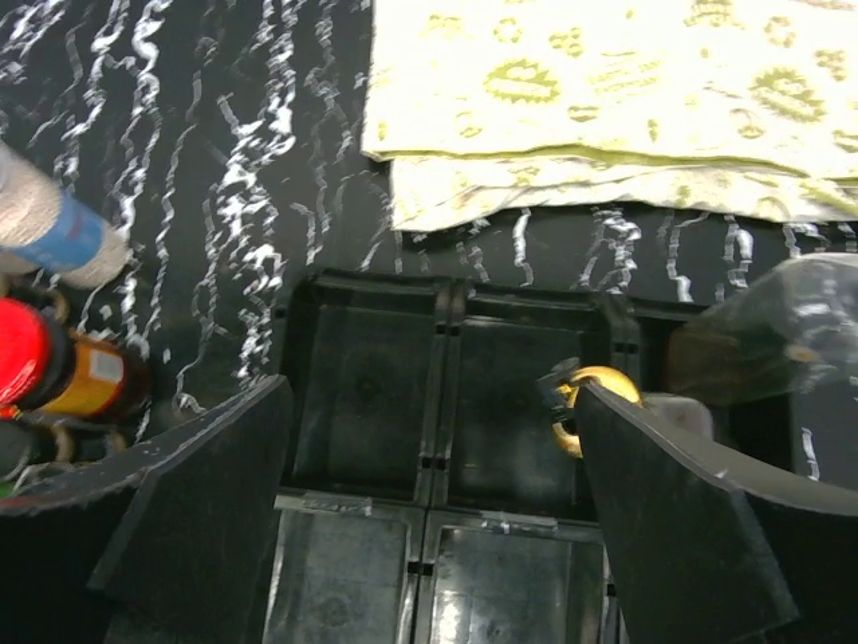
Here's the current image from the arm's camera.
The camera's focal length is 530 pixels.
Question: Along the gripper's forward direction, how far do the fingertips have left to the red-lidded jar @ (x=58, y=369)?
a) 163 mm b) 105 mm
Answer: b)

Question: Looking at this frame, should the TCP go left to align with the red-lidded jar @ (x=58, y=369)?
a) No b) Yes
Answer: b)

